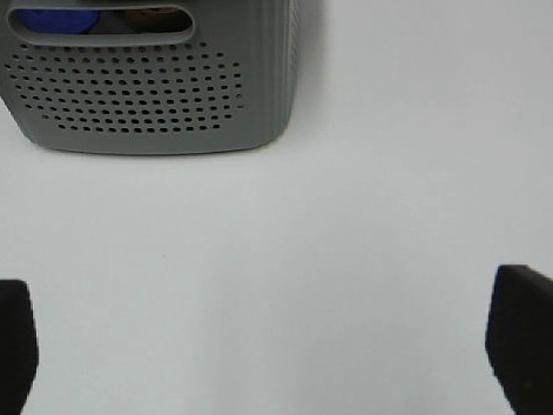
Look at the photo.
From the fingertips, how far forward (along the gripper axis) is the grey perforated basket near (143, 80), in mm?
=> 302
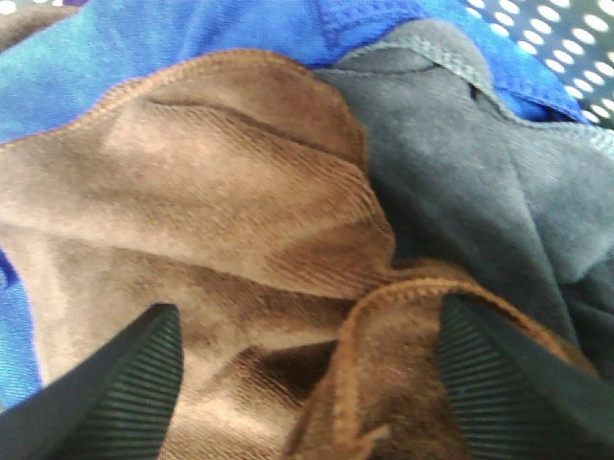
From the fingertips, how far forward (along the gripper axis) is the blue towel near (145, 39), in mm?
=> 90
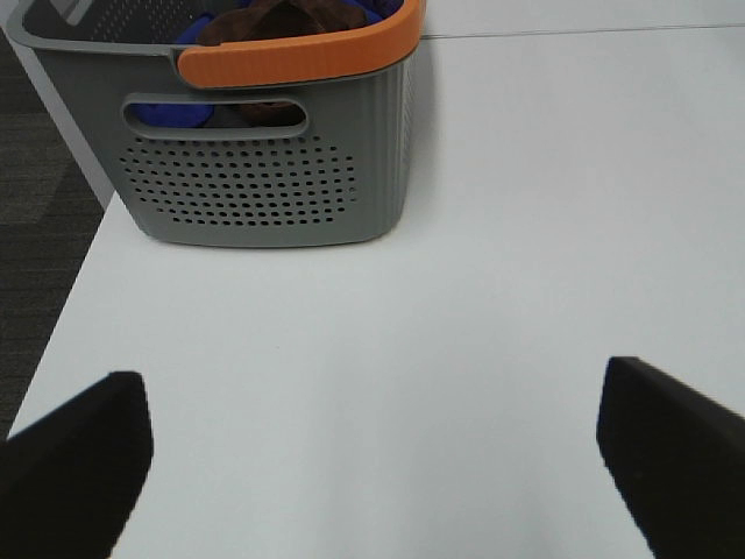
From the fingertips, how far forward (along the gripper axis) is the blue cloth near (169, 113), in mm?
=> 390
